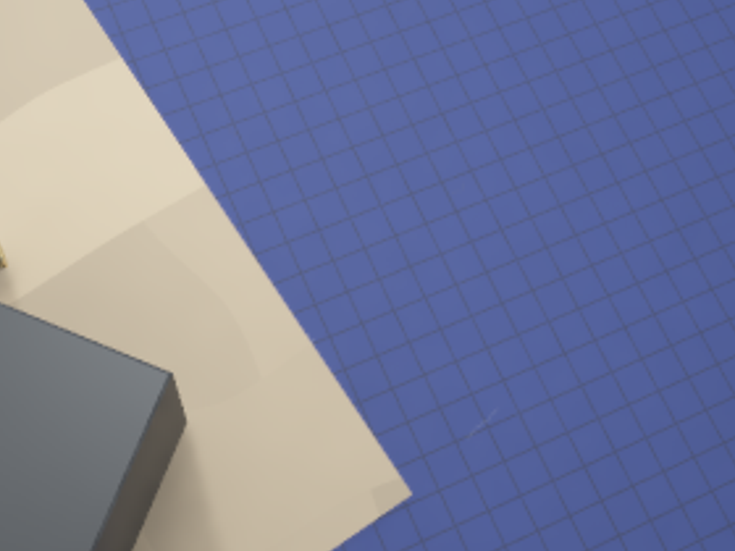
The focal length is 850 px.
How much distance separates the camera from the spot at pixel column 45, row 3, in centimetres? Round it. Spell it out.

Thirty-one centimetres

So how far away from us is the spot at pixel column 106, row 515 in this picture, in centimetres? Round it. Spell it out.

Eighteen centimetres

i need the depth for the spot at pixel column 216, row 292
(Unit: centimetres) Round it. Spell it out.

Twenty-nine centimetres

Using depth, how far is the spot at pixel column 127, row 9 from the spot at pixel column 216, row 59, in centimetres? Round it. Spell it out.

Four centimetres

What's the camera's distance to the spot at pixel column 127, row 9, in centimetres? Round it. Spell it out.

Thirty-two centimetres

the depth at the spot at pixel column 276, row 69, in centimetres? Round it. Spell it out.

Thirty-two centimetres

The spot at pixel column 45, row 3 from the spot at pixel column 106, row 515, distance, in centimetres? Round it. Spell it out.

Twenty-two centimetres

